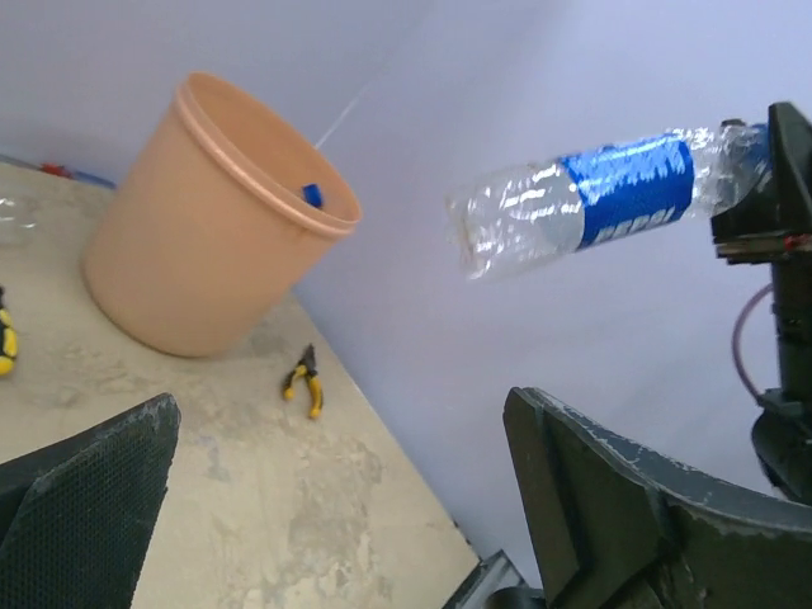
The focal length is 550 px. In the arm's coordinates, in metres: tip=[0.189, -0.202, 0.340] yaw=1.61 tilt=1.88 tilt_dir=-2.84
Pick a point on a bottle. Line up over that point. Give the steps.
Bottle: pixel (538, 212)
Spot straight below the gripper: below the picture
Offset right in the picture ≈ 0.079 m
Offset up in the picture ≈ 0.193 m
Picture right, in the arm's axes = (cos(yaw), sin(yaw)) = (cos(1.61), sin(1.61)) = (-0.039, 0.999)
Picture up, in the arm's axes = (-sin(yaw), cos(yaw)) = (-0.999, -0.039)
Move = offset right · picture right + offset up · picture up = 0.079 · (-0.039, 0.999) + 0.193 · (-0.999, -0.039) = (-0.196, 0.071) m
New position = tip + move = (0.189, -0.202) + (-0.196, 0.071) = (-0.007, -0.131) m
Distance to move = √((-0.196)² + 0.071²) = 0.208 m
Lined up to begin with (within 0.02 m)? 0.208 ≥ 0.02, so no
